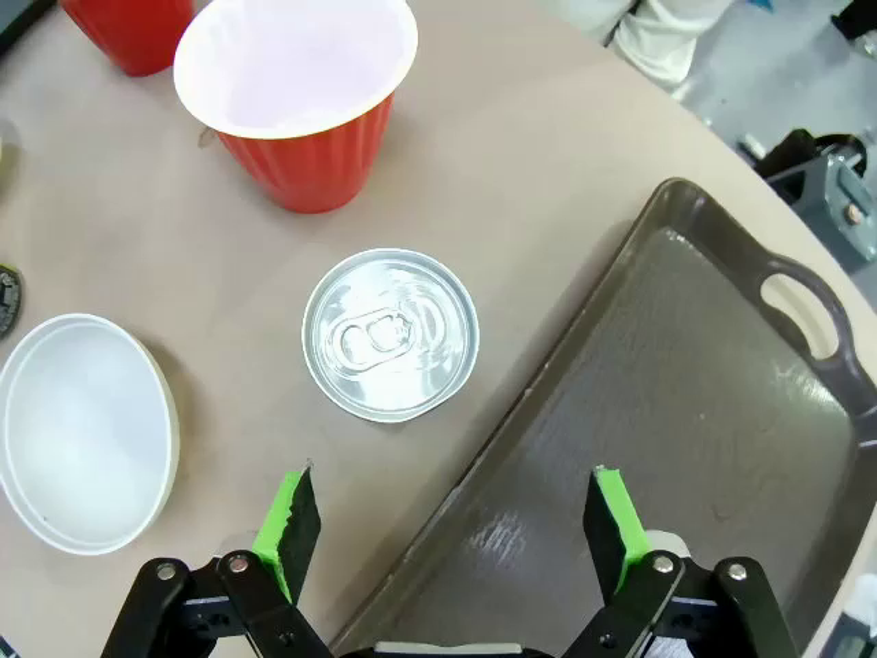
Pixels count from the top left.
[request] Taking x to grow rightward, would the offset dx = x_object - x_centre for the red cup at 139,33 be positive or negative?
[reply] negative
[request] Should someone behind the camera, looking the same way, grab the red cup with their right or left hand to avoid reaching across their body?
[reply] left
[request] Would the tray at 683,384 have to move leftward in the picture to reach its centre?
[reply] yes
